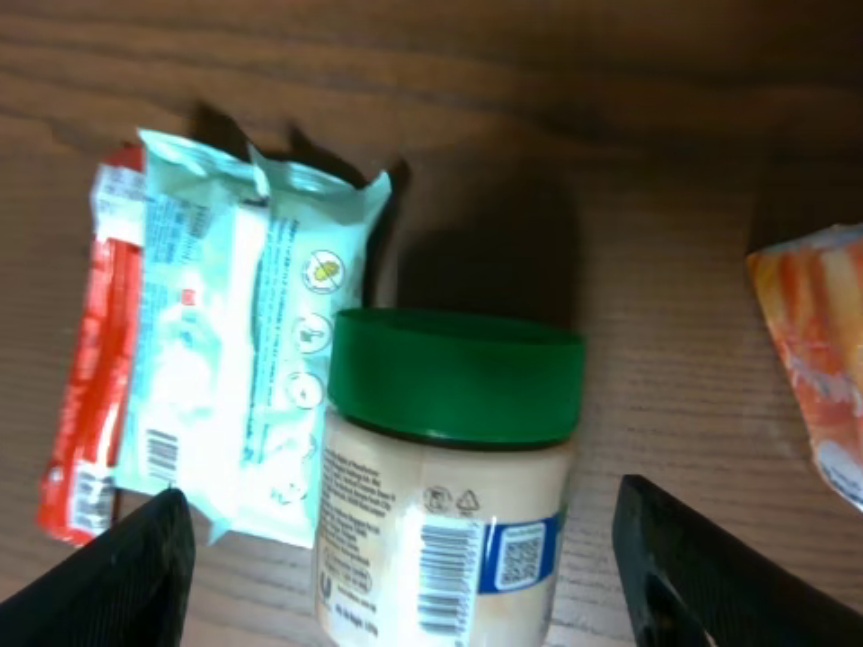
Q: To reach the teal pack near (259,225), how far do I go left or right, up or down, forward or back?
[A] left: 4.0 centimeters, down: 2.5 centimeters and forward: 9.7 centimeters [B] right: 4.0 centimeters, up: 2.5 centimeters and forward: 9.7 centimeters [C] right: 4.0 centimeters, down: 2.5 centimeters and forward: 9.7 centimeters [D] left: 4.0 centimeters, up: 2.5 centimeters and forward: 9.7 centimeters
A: D
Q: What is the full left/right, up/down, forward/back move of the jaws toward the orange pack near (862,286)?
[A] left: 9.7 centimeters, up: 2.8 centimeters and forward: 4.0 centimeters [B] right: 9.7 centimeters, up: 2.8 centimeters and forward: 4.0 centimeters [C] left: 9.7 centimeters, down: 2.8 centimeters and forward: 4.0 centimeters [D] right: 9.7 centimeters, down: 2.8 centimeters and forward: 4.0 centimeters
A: B
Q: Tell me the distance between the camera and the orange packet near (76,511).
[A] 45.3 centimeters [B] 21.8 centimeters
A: B
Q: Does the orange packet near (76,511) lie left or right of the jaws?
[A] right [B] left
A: B
